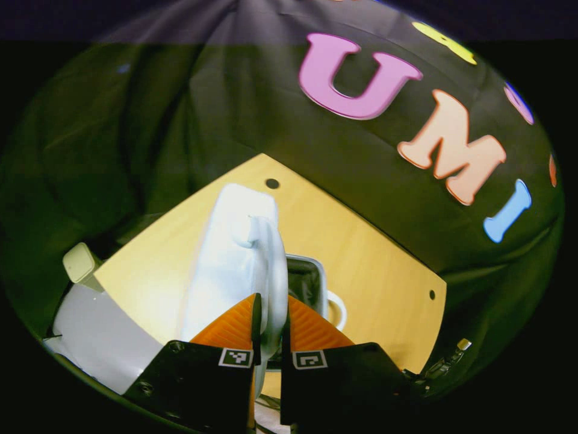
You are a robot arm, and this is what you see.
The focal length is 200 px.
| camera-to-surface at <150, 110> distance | 484 mm |
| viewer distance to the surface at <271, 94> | 523 mm |
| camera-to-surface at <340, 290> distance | 492 mm |
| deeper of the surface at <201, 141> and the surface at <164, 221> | The surface at <201, 141> |
